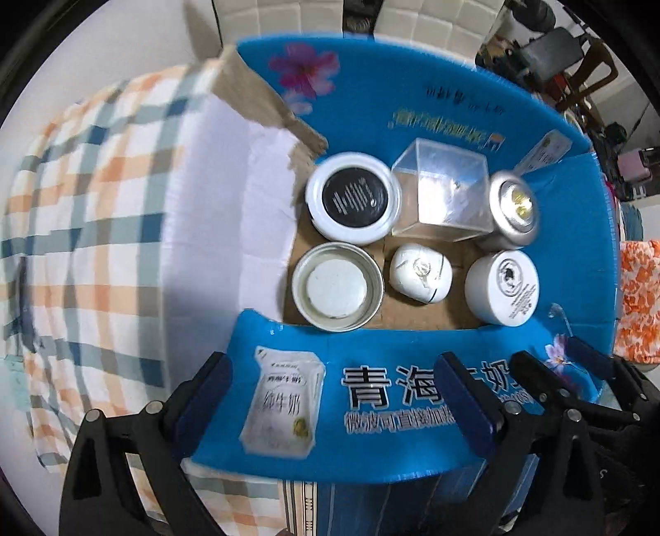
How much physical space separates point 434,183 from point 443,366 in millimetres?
121

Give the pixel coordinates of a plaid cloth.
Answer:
[91,215]

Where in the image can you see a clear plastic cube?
[444,191]

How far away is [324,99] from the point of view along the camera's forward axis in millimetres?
148

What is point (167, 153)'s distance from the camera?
199mm

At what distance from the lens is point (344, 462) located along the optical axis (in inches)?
4.25

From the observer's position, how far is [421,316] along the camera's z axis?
21.3 cm

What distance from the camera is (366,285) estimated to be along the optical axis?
0.600 feet

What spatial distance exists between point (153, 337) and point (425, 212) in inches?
10.24

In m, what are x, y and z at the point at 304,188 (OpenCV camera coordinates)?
(-0.023, -0.077, 0.201)

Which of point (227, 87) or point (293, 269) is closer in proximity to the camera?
point (227, 87)

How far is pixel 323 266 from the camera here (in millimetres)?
181

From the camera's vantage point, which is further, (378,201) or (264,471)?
(378,201)

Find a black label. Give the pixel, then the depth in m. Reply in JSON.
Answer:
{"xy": [353, 197], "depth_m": 0.181}

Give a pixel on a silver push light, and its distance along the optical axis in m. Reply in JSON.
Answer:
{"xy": [513, 208], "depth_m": 0.160}

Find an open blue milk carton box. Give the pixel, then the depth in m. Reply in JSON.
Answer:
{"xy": [413, 94], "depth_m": 0.139}

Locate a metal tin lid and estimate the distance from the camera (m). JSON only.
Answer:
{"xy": [337, 286], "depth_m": 0.181}

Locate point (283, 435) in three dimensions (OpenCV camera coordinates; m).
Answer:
(-0.026, 0.086, 0.119)

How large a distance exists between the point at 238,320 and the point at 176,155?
0.606 feet

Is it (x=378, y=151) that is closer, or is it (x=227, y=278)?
(x=227, y=278)

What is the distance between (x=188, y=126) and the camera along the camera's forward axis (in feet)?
0.659

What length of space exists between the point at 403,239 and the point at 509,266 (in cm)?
9.9

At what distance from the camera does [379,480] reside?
99 mm
